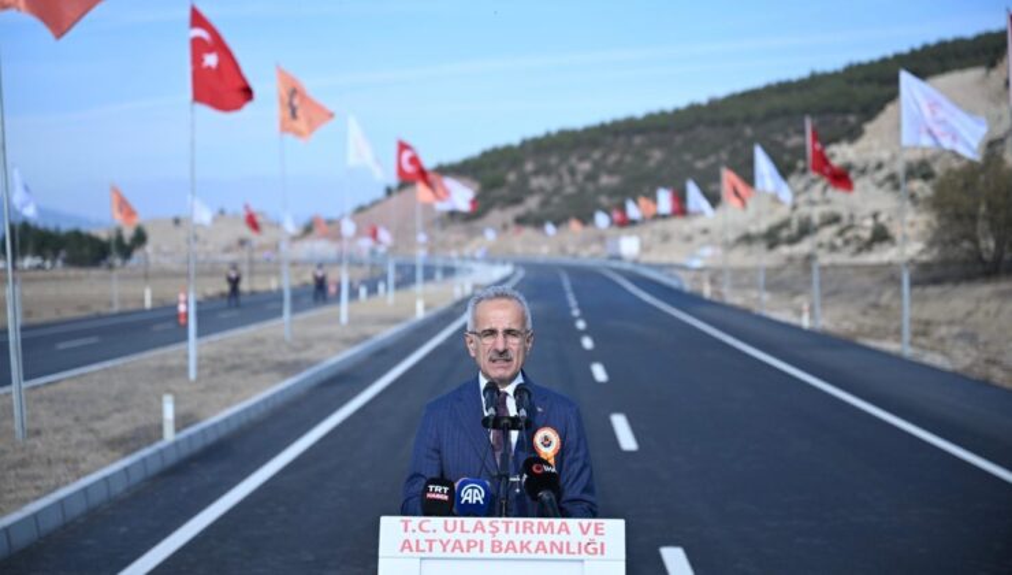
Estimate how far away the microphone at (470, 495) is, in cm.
363.1
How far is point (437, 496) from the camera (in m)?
3.613
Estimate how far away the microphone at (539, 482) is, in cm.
374.2
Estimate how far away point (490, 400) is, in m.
3.918
